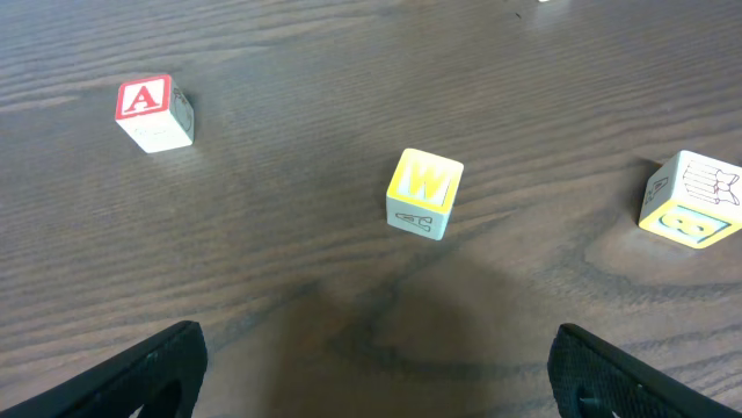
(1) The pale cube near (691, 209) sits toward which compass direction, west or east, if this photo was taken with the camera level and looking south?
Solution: west
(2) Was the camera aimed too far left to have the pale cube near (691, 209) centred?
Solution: yes
